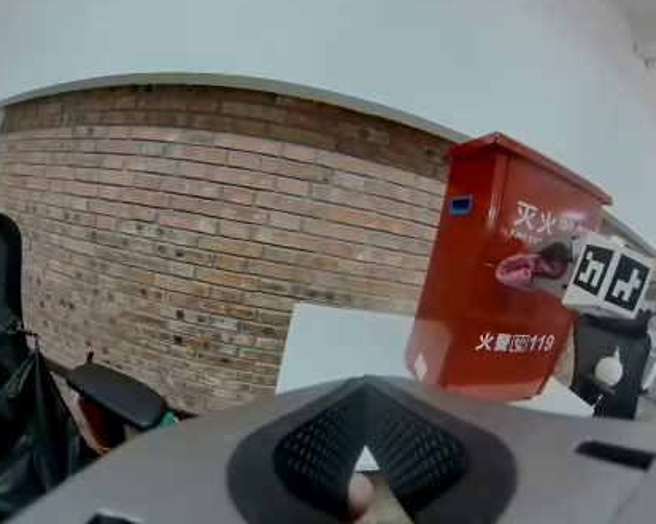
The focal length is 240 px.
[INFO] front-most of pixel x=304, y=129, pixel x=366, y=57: pixel x=366, y=57
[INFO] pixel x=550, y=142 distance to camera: 25.4 in
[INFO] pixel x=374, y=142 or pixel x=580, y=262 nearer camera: pixel x=580, y=262
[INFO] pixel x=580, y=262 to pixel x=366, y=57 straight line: 30.2 in
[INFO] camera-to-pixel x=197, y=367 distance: 36.9 in
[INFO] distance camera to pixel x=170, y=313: 34.7 in
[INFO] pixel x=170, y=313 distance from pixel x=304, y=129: 33.7 in
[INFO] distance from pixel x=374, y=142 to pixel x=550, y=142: 28.3 in
